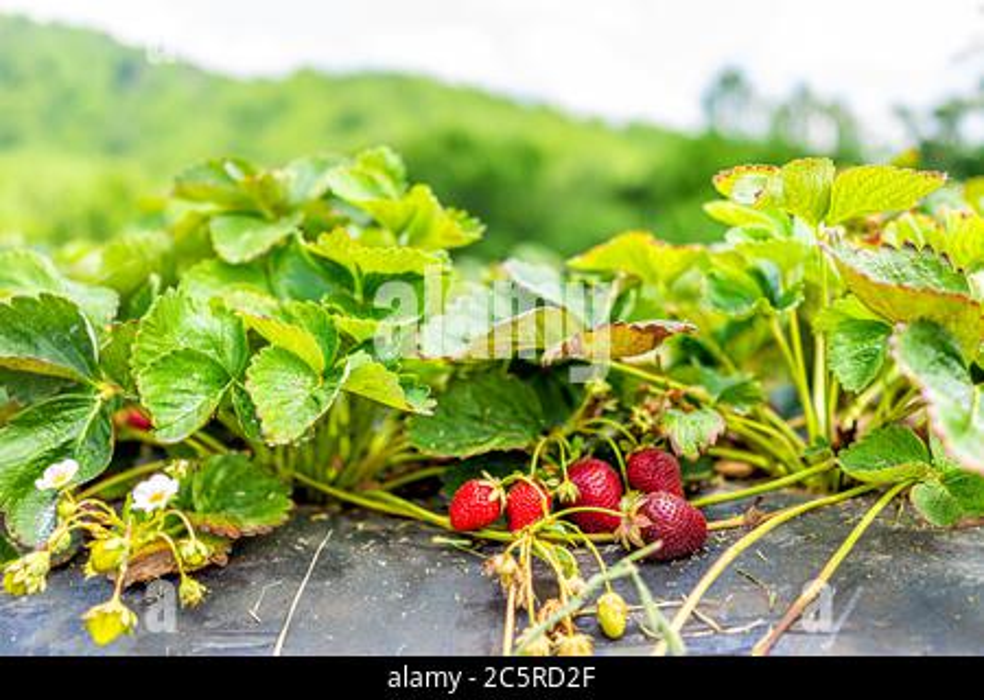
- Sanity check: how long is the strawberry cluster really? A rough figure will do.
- ~12 centimeters.
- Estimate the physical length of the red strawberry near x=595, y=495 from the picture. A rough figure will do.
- ~4 centimeters.
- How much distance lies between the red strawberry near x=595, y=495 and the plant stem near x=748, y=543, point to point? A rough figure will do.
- ~8 centimeters.
